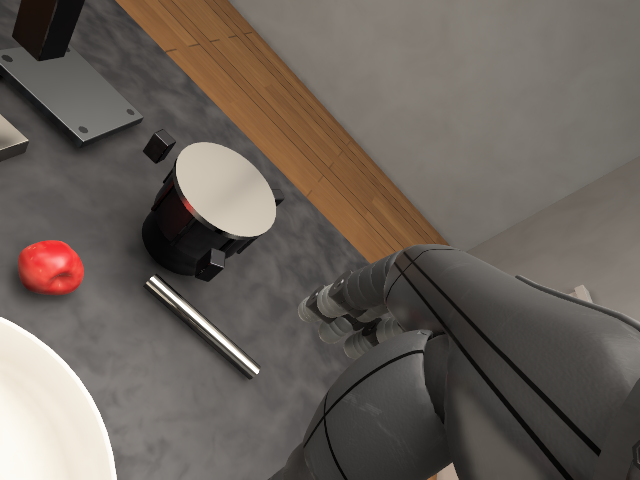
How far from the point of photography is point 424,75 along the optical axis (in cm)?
311.9

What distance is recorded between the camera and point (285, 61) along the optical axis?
133.85 inches

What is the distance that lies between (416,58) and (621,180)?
173.4cm

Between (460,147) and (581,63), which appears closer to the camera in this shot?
(581,63)

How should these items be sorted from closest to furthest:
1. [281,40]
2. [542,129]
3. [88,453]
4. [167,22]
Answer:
1. [88,453]
2. [167,22]
3. [542,129]
4. [281,40]

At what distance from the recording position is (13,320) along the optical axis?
0.386 m

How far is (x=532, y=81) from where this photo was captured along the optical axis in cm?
291.5

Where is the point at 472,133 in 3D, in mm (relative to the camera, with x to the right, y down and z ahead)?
(1241, -866, 3231)

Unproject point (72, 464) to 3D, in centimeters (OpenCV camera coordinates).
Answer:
(-20.1, 18.2, 32.2)

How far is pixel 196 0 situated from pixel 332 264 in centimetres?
296.8

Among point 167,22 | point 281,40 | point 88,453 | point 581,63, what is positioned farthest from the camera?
point 281,40

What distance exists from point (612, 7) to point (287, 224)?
3.048m

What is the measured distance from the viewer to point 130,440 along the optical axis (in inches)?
15.76

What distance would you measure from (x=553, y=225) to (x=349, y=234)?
1625mm

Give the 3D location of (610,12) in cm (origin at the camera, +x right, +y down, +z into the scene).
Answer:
(188.9, -147.9, 258.3)

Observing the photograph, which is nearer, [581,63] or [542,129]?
[581,63]

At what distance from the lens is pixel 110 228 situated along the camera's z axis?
19.78 inches

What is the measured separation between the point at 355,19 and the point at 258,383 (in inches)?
125.33

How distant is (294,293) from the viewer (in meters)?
0.666

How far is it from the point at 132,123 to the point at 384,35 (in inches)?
115.88

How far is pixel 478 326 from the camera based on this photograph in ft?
0.225

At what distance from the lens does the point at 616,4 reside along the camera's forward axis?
255.3cm

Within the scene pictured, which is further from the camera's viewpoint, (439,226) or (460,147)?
(439,226)
